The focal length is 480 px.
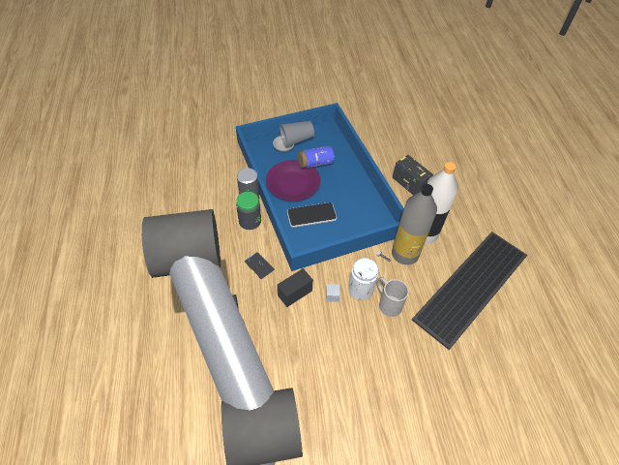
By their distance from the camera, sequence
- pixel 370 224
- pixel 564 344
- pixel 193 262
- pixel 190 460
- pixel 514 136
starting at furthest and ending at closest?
pixel 514 136, pixel 370 224, pixel 564 344, pixel 190 460, pixel 193 262

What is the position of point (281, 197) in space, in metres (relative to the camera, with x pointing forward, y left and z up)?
(1.609, 0.093, 0.119)

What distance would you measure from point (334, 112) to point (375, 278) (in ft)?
2.55

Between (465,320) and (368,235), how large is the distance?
37.0 centimetres

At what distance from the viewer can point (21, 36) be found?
214.5cm

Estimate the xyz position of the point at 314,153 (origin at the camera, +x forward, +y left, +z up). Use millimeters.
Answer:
(1648, -18, 271)

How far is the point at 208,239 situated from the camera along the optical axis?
74.9 cm

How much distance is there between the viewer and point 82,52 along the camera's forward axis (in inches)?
82.10

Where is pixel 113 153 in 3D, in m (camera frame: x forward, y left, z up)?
(1.736, 0.710, 0.286)

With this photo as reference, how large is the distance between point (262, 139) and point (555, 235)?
106.9 cm

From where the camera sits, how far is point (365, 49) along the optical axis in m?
2.15

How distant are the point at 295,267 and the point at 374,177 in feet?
1.45

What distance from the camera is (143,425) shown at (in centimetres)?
119.2

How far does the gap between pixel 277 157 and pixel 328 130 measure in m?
0.24

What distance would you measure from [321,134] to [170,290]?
816mm

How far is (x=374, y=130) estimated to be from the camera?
6.051ft

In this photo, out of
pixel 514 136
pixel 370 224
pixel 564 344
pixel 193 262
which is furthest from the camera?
pixel 514 136

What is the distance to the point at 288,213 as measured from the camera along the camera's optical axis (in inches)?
62.26

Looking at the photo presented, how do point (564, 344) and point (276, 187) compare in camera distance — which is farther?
point (276, 187)

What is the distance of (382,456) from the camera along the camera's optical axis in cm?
116.5

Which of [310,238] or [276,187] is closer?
[310,238]

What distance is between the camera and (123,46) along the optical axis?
211.8 cm

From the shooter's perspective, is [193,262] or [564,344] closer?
[193,262]
